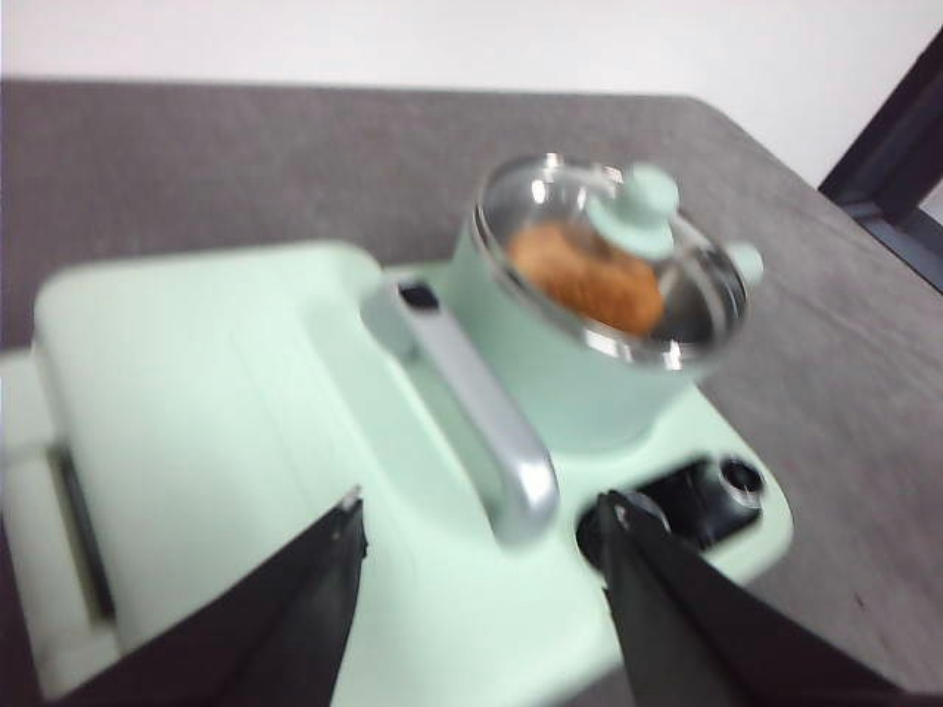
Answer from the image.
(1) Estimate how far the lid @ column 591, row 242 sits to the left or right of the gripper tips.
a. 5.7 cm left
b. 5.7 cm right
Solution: b. 5.7 cm right
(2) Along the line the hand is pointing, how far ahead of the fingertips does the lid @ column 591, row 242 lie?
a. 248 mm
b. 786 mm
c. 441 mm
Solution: a. 248 mm
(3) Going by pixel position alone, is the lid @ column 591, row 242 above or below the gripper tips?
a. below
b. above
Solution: b. above
